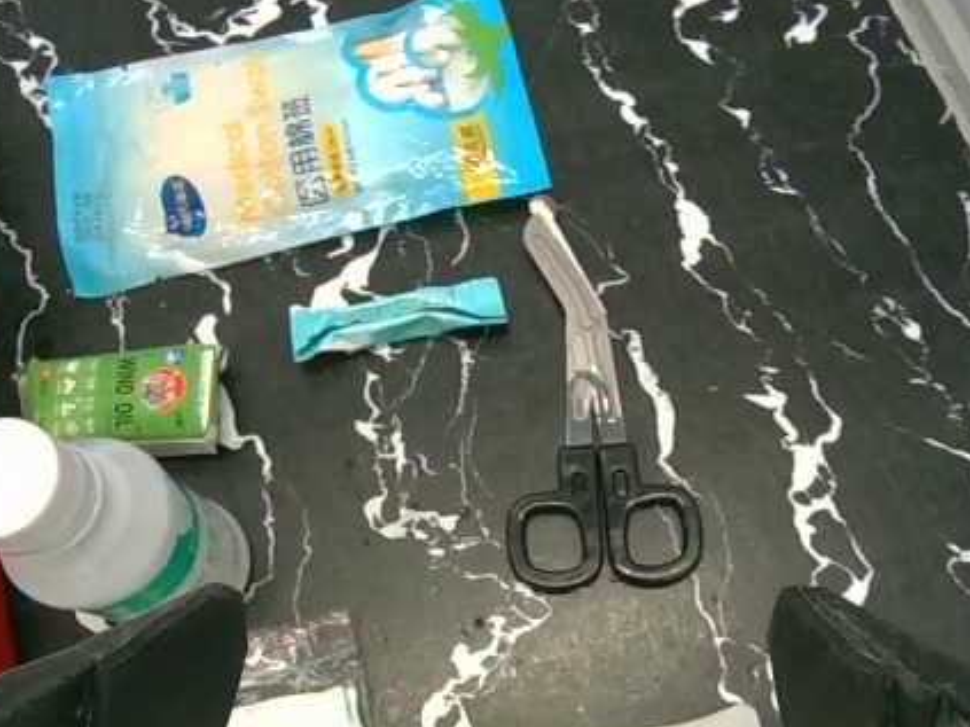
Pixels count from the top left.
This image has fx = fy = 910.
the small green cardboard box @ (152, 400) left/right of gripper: left
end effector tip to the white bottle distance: 12.2 centimeters
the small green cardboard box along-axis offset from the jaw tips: 12.7 centimeters
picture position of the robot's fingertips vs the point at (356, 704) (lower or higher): higher
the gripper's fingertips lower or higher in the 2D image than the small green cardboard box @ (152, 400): lower
